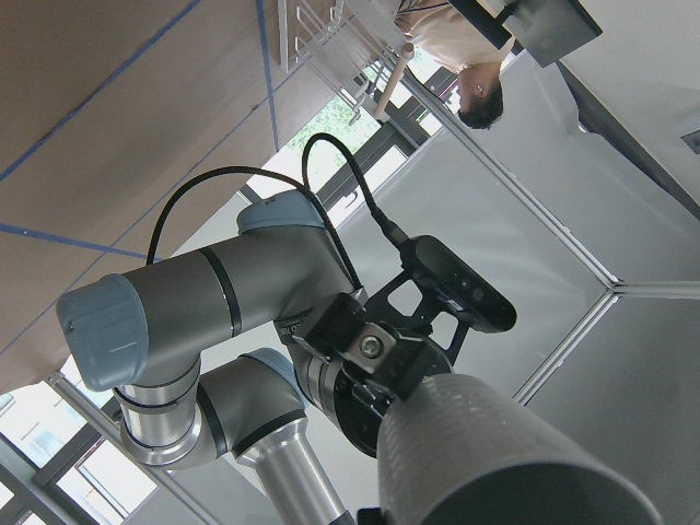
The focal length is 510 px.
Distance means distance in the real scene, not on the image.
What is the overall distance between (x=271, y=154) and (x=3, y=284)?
0.74 m

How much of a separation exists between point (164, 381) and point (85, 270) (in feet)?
1.83

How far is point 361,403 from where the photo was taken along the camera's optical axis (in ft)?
1.07

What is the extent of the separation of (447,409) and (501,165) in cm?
130.2

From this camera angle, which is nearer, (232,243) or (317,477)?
(232,243)

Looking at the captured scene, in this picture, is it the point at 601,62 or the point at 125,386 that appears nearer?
the point at 125,386

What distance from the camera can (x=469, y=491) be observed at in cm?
17.0

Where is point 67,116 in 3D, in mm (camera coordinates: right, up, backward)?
(-277, 146, -496)

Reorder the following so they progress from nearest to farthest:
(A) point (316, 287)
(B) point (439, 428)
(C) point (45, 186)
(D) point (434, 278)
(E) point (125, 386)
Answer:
(B) point (439, 428) → (D) point (434, 278) → (E) point (125, 386) → (A) point (316, 287) → (C) point (45, 186)

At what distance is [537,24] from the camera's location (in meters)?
1.06

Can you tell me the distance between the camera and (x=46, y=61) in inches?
16.39

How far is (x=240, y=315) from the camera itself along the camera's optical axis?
0.41 m

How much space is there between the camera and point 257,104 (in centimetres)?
90.9

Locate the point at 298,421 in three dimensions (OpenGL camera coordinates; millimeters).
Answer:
(-63, -188, -612)

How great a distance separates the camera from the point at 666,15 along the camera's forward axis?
2148 mm

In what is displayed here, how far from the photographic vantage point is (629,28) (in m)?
2.35

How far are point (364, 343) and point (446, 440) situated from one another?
0.07 meters

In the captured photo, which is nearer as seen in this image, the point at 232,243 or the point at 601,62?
the point at 232,243

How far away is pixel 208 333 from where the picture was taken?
39.6 cm

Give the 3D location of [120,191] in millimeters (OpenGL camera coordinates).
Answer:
(-332, 106, -735)

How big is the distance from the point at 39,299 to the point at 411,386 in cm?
79.0

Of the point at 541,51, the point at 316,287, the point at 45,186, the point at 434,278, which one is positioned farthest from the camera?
the point at 541,51

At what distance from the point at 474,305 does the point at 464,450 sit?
21.9cm
